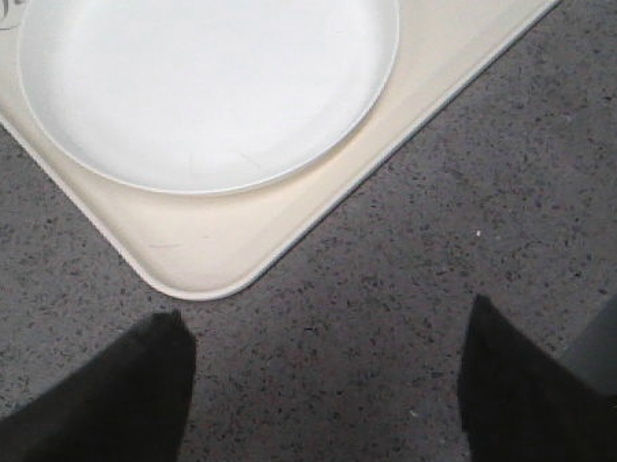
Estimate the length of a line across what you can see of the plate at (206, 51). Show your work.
Physical span ≈ 18.2 cm
Edges: (18, 53), (395, 53)
Span in pixels = 395 - 18 = 377 px
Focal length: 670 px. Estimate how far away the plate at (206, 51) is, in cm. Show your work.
Depth = focal length × physical span / span in pixels = 670 × 18.2 / 377 = 32.3 cm
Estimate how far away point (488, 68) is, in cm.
32.9
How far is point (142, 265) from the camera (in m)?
0.289
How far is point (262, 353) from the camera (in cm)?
27.5
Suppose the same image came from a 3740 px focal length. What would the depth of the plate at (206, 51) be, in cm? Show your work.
Depth = focal length × physical span / span in pixels = 3740 × 18.2 / 377 = 180.6 cm
